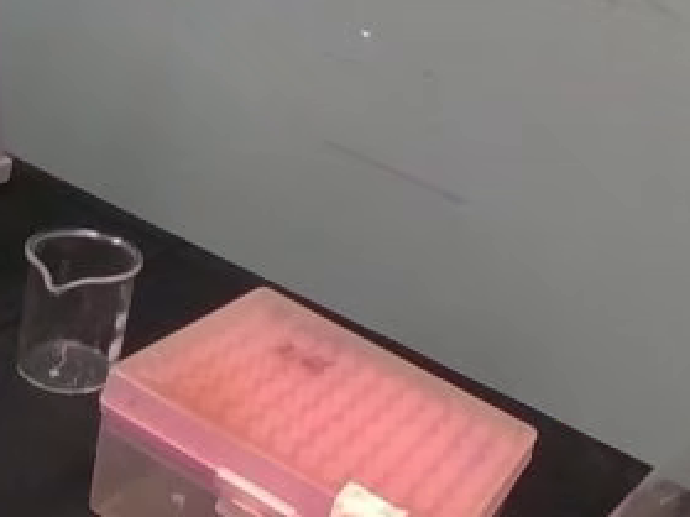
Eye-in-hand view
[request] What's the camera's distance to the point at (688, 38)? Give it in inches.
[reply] 23.5 in
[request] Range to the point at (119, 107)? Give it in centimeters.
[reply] 82.0 cm
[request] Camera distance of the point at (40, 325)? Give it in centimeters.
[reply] 35.7 cm
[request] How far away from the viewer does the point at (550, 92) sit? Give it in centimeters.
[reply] 65.1 cm
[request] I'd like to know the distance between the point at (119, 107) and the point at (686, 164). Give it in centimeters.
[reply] 45.3 cm
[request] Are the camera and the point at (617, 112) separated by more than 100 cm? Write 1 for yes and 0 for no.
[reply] 0
